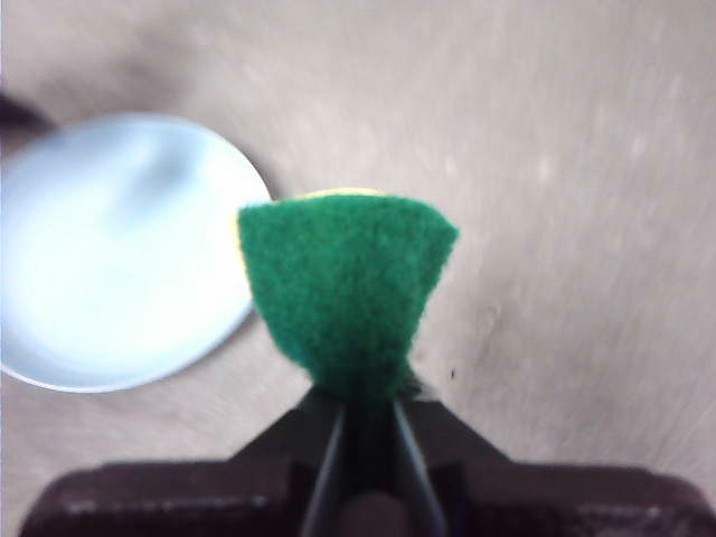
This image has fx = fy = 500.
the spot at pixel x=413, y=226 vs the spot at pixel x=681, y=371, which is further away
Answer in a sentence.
Given the spot at pixel x=413, y=226 and the spot at pixel x=681, y=371, the farther one from the lens is the spot at pixel x=681, y=371.

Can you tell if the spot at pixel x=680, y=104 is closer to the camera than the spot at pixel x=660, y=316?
no

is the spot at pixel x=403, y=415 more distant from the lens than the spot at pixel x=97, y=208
no

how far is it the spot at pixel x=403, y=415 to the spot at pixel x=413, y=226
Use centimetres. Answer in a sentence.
The actual distance between the spot at pixel x=403, y=415 and the spot at pixel x=413, y=226 is close to 4.2 cm.

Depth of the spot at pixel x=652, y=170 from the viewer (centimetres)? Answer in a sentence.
By my estimate, the spot at pixel x=652, y=170 is 40.4 cm from the camera.

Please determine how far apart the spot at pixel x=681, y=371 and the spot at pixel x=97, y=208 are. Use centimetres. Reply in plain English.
Straight-line distance, the spot at pixel x=681, y=371 to the spot at pixel x=97, y=208: 41.5 cm.

